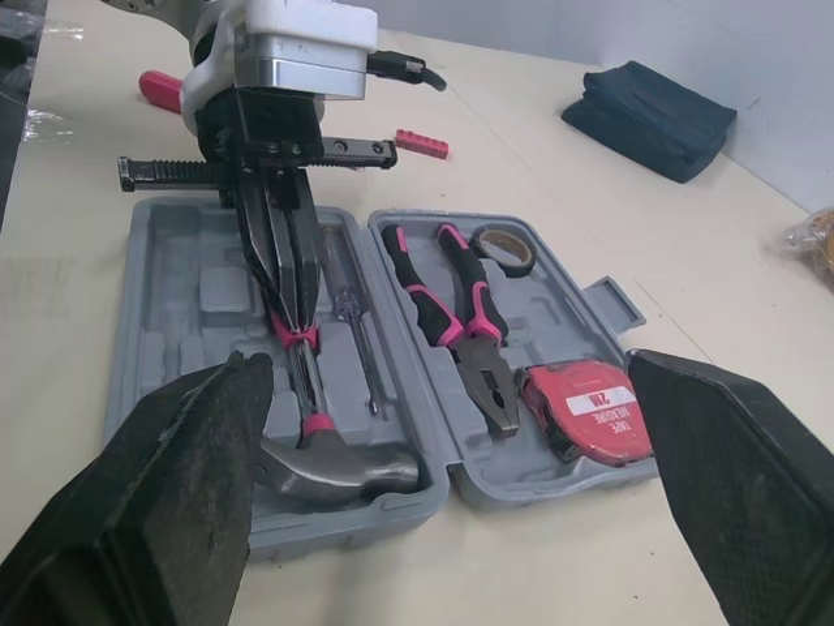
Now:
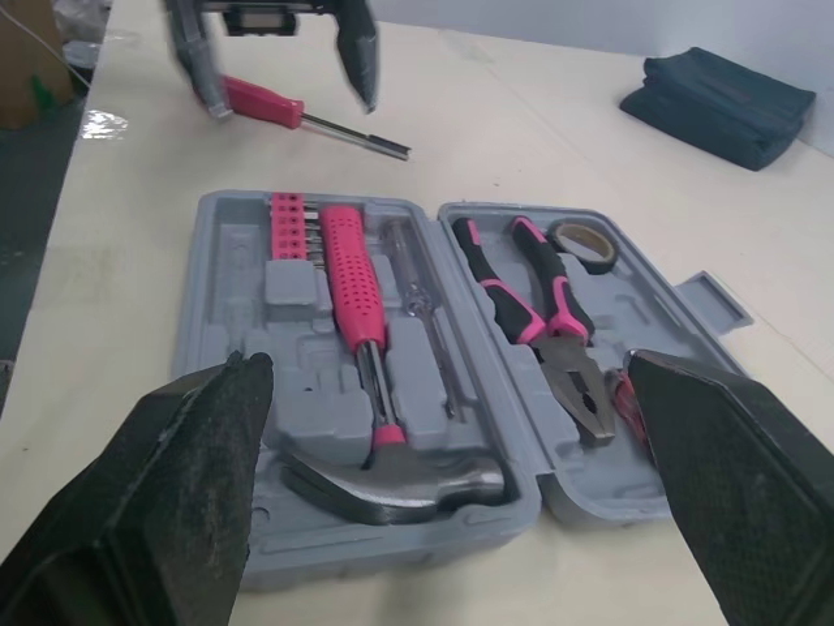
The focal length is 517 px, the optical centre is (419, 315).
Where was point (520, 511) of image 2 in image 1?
[430, 497]
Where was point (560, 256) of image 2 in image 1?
[482, 261]
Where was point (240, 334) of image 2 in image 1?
[176, 340]
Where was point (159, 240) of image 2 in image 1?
[95, 246]
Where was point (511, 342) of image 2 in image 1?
[431, 344]
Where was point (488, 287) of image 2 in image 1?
[412, 292]
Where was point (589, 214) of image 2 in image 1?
[511, 220]
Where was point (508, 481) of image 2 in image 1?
[422, 472]
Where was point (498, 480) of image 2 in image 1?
[413, 471]
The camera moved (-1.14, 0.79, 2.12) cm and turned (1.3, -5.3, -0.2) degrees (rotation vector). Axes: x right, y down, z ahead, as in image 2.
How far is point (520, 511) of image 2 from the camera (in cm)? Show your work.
In image 1: (430, 497)
Lens distortion: small
With the camera's turn undone = (430, 497) rotated by (-1.3, 5.3, 0.2) degrees = (478, 512)
Parallax in x = 478 − 520 = -42 px
Pixels from centre = 478 − 419 = 59 px
Depth = (focal length × move right − pixels from centre × move ahead) / parallax = (517 × (-1.14) − 59 × 2.12) / (-42) = (-589.38 − 125.08) / (-42) = -714.46 / (-42) = 17.0 cm
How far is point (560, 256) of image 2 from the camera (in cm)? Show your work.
In image 1: (482, 261)
Lens distortion: small
With the camera's turn undone = (482, 261) rotated by (-1.3, 5.3, 0.2) degrees = (531, 272)
Parallax in x = 531 − 560 = -29 px
Pixels from centre = 531 − 419 = 112 px
Depth = (focal length × move right − pixels from centre × move ahead) / parallax = (517 × (-1.14) − 112 × 2.12) / (-29) = (-589.38 − 237.44) / (-29) = -826.82 / (-29) = 28.5 cm
